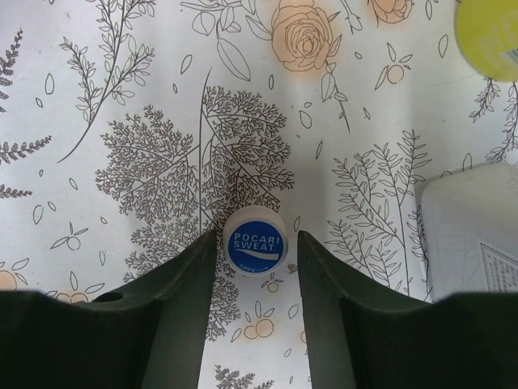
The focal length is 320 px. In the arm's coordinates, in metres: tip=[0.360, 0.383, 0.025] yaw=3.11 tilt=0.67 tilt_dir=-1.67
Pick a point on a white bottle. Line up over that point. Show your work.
White bottle: at (470, 207)
Where the gripper would land: (256, 238)
Gap right in the picture ~ 0.077 m
Gap up in the picture ~ 0.021 m
Picture right, in the arm's axes = (cos(yaw), sin(yaw)) = (cos(3.11), sin(3.11)) = (-1.000, 0.032)
Picture up, in the arm's axes = (-sin(yaw), cos(yaw)) = (-0.032, -1.000)
Move = gap right * picture right + gap up * picture up = 0.077 * (-1.000, 0.032) + 0.021 * (-0.032, -1.000) = (-0.078, -0.019) m
Goal = tip + move = (0.360, 0.383) + (-0.078, -0.019) = (0.282, 0.364) m
Length of the move = sqrt((-0.078)**2 + (-0.019)**2) = 0.080 m
Already lined up (within 0.02 m)? 0.080 >= 0.02, so no
